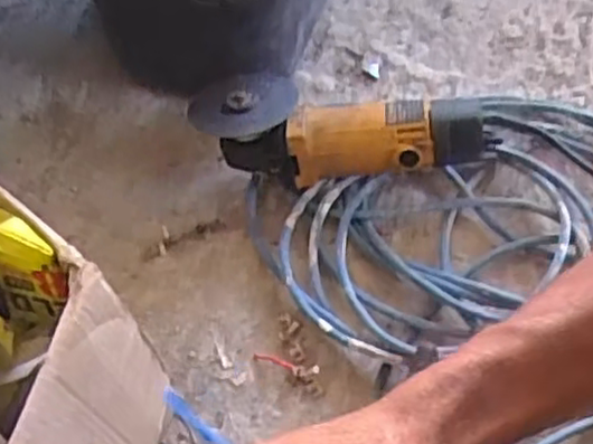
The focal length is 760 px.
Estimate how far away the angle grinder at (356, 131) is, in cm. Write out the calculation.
Endpoints: (190, 119), (483, 157)
Actual size ≈ 27.3 cm
Size in pixels = √((483 − 190)² + (157 − 119)²) = 295 px
Depth = focal length × actual size ÷ size in pixels = 760 × 27.3 ÷ 295 = 70.3 cm
